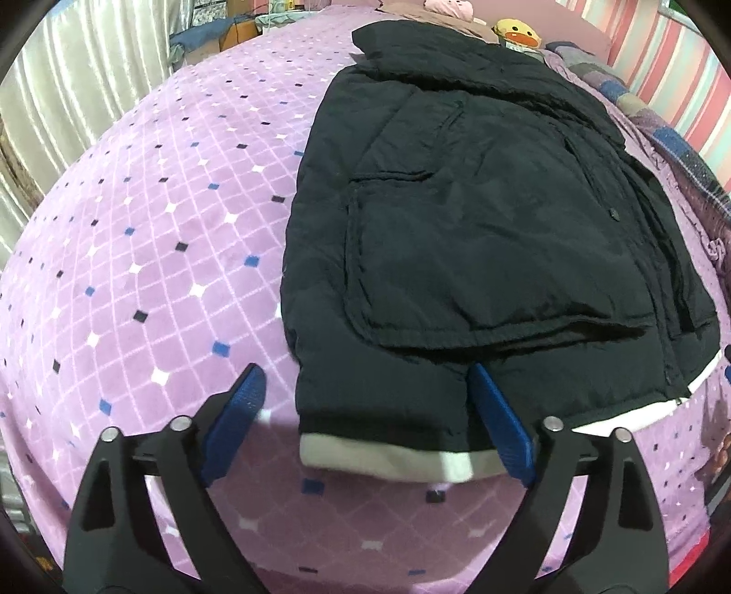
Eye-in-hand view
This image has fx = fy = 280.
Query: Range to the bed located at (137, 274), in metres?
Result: 0.122 metres
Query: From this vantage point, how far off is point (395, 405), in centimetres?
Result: 9.4 centimetres
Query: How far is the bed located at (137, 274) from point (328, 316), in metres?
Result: 0.117 metres
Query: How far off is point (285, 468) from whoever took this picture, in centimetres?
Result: 9.2 centimetres
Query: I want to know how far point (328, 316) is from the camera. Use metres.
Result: 0.108 metres
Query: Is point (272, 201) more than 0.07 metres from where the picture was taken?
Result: Yep
